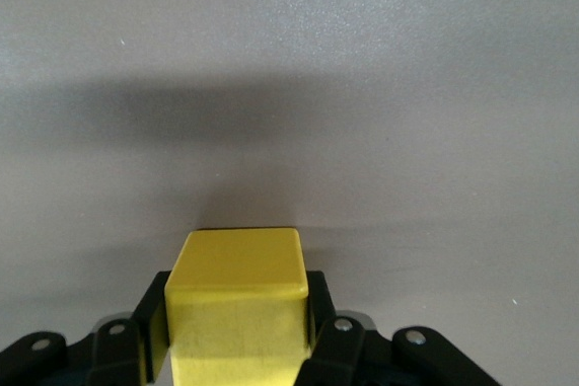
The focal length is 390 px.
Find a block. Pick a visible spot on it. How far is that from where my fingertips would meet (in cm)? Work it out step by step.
Where the fingertips would meet: pixel (240, 290), depth ≈ 16.4 cm
Block: pixel (234, 309), depth ≈ 13.0 cm
Ahead = object depth - fingertip depth = 13.0 - 16.4 = -3.4 cm
Right of the fingertips ≈ 0.0 cm
Down from the fingertips ≈ -0.6 cm
Straight-line distance = √(ahead² + right² + down²) = √((-3.4)² + 0.0² + (-0.6)²) = 3.5 cm
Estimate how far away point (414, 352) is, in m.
0.10
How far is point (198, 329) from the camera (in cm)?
13.2
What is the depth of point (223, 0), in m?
0.16
